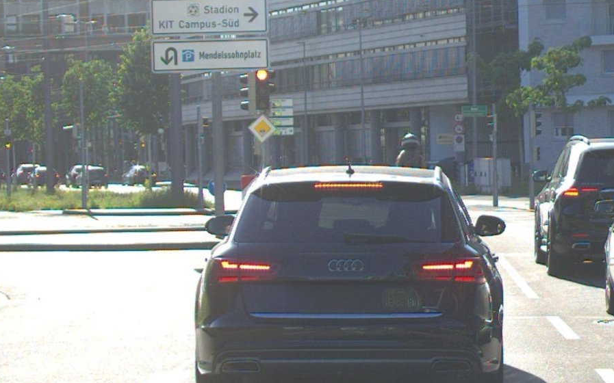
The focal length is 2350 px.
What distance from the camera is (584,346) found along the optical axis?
17698 millimetres

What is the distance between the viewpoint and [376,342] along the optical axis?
12781mm

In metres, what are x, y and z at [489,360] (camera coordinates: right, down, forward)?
(1.02, 0.94, 13.07)

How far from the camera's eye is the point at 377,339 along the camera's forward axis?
12.9 m

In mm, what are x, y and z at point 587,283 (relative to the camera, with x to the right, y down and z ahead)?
(3181, 1036, 26472)

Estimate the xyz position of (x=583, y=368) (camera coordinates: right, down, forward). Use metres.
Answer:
(1.89, 1.21, 15.97)

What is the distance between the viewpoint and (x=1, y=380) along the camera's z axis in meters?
16.0

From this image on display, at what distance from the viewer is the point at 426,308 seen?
1309 centimetres

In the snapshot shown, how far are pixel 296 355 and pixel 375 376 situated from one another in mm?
515

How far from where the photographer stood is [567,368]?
1605 cm

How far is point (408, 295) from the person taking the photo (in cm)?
1307

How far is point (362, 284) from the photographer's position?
1296cm

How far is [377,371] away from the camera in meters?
13.0
